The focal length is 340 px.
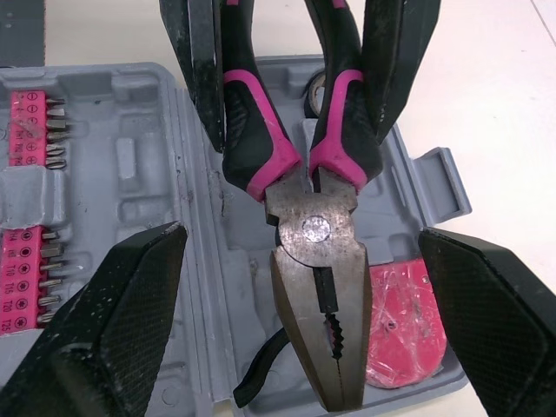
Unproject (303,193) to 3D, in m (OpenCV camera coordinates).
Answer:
(0.007, -0.005, 0.093)

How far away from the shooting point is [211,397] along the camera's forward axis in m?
0.145

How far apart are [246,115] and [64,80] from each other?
5.74 inches

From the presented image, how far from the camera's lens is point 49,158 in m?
0.174

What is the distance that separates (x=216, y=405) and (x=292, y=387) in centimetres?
3.7

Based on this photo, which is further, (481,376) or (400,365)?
(400,365)

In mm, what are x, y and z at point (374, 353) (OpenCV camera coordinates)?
(45, 67, 159)

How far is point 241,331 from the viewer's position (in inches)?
6.25

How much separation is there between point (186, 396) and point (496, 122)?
271 mm

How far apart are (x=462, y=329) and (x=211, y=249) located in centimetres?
11.5

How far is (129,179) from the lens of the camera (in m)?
0.182

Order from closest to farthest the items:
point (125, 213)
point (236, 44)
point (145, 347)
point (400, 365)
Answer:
1. point (145, 347)
2. point (236, 44)
3. point (400, 365)
4. point (125, 213)

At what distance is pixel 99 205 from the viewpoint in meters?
0.179

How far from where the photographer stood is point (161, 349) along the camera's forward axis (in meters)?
0.079

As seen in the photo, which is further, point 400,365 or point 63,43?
point 63,43

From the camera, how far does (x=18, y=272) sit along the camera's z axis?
5.95 inches

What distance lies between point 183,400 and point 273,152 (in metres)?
0.126

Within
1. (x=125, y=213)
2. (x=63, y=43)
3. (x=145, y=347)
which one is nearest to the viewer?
(x=145, y=347)

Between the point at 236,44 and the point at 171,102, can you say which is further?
the point at 171,102

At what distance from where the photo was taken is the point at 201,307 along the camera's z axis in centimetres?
15.6

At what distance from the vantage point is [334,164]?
0.094 m

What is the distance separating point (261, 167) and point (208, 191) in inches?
3.47

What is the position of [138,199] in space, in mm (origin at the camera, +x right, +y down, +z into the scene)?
(-76, -6, 182)
